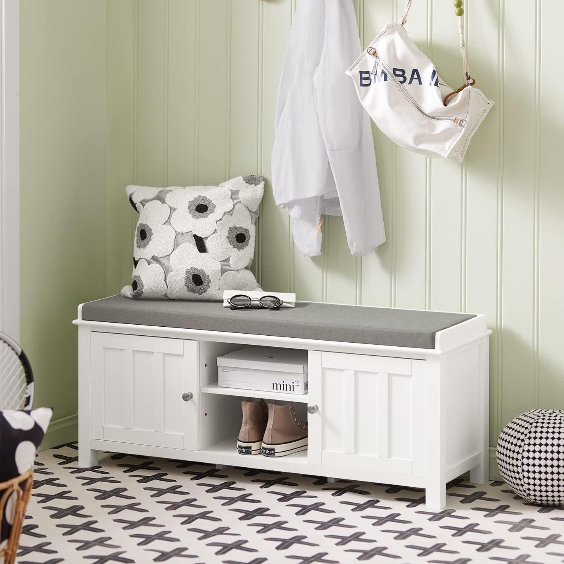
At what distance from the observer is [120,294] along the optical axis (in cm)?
570

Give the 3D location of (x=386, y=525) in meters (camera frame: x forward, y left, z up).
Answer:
(4.34, -0.30, -0.69)

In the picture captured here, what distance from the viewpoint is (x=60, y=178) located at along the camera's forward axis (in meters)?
5.76

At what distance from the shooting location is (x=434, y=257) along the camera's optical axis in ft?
17.1

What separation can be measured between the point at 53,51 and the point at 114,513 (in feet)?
6.35

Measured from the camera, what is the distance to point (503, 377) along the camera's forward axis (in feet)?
16.7

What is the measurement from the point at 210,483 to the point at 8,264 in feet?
3.47

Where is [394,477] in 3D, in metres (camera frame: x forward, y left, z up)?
(4.63, -0.34, -0.59)

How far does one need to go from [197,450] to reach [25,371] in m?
1.56

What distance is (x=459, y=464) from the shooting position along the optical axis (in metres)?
4.76

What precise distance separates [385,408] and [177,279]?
1.10 meters

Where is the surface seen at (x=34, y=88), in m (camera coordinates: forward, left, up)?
(5.48, 0.89, 0.69)

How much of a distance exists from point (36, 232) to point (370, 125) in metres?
1.29

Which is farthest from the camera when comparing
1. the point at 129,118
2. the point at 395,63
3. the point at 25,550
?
the point at 129,118

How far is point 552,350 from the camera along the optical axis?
4.96 meters

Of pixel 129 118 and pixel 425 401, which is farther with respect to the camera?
pixel 129 118

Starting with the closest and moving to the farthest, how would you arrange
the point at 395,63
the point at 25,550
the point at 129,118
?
the point at 25,550
the point at 395,63
the point at 129,118

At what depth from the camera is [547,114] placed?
16.0 feet

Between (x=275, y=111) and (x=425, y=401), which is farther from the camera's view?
(x=275, y=111)

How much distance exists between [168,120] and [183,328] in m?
1.17

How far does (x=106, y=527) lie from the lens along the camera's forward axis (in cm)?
430

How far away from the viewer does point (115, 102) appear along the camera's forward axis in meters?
6.10

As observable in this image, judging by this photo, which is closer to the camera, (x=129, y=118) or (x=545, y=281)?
(x=545, y=281)
